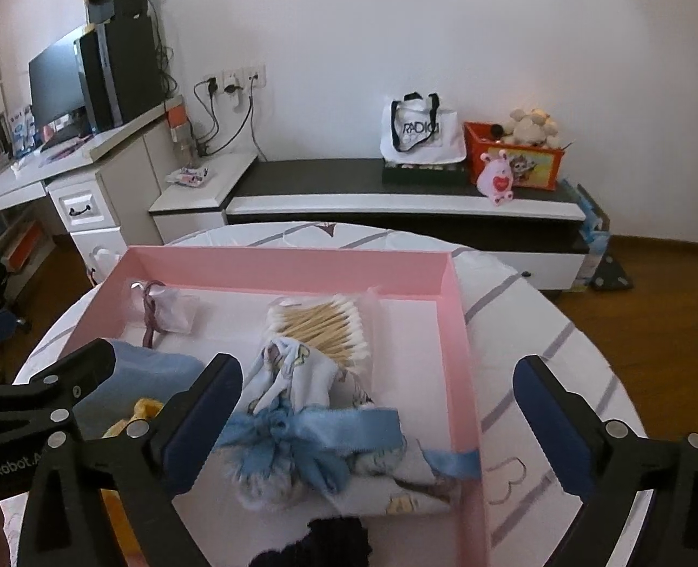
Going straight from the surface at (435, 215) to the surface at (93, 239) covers 137.5 centimeters.
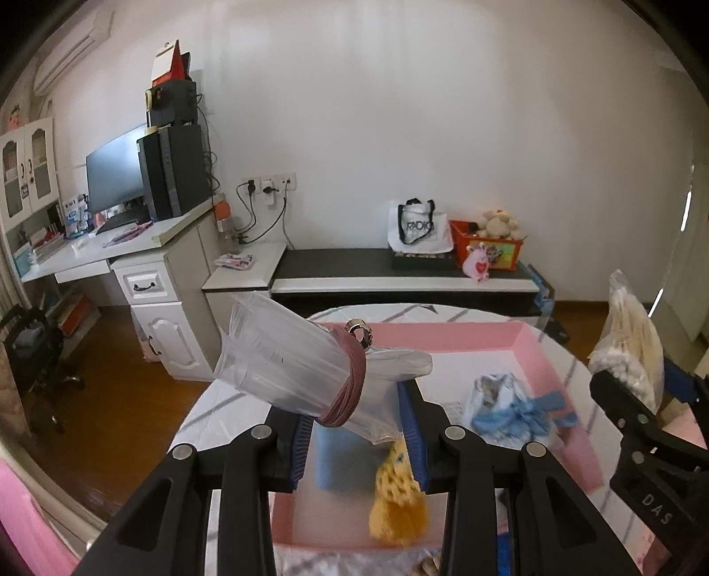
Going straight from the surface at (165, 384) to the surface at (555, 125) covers 272.0 centimeters.
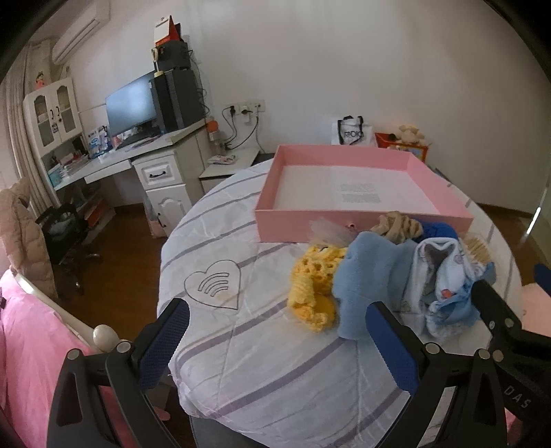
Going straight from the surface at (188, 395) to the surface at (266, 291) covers 14.4 centimeters.
